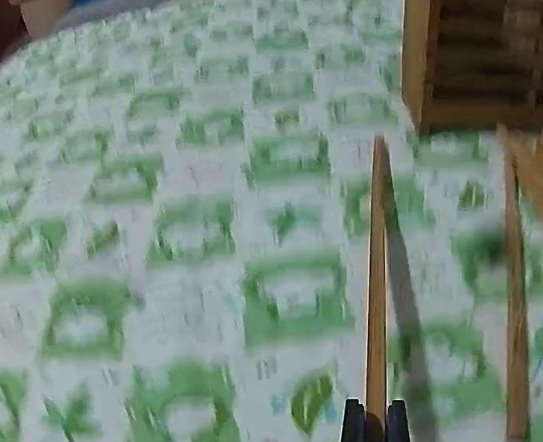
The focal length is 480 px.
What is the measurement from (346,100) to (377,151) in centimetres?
6.9

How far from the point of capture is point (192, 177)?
0.265 m

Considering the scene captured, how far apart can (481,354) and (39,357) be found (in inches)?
7.27

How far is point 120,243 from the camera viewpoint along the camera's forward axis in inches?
9.13

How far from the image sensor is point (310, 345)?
0.577ft

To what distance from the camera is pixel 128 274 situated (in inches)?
8.47

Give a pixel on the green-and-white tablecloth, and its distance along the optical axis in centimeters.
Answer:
(64, 249), 23.5 centimeters

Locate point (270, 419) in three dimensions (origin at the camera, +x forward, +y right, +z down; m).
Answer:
(0.155, -0.002, 0.068)

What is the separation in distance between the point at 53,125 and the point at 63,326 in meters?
0.210

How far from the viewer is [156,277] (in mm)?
212

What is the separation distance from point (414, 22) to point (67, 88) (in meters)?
0.307

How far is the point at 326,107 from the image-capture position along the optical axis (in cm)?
31.0

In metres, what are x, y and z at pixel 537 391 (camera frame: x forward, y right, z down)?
(0.147, 0.096, 0.062)

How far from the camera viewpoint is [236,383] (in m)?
0.167

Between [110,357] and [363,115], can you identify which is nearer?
[110,357]

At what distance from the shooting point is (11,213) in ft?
0.881

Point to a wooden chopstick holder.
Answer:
(529, 24)

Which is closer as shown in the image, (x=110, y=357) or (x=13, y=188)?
(x=110, y=357)

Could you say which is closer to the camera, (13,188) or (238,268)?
(238,268)
